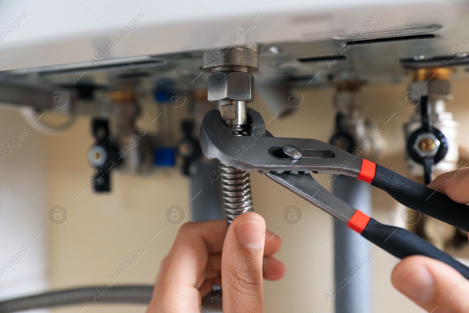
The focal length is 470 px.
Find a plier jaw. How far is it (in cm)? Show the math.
Pixel: (272, 150)
Endpoints: (200, 134), (360, 168)
Size in the image = √((360 − 200)² + (168 − 134)²) = 164 px
True size ≈ 8.7 cm
Depth = focal length × true size ÷ size in the image = 470 × 8.7 ÷ 164 = 24.9 cm
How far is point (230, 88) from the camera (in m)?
0.255
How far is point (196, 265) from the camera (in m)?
0.318
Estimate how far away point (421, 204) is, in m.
0.254
